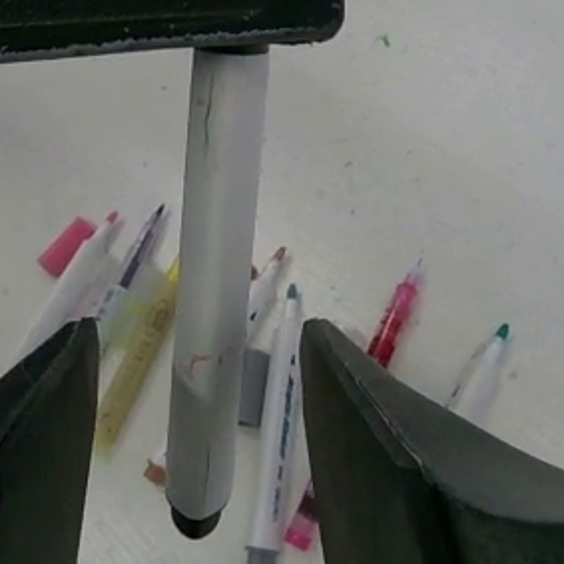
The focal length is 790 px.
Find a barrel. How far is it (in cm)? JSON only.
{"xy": [220, 216], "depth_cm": 12.7}
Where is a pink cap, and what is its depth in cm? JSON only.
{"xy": [66, 246], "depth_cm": 38.2}
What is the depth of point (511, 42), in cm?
35.9
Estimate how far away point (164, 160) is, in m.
0.390
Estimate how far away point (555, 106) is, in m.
0.338
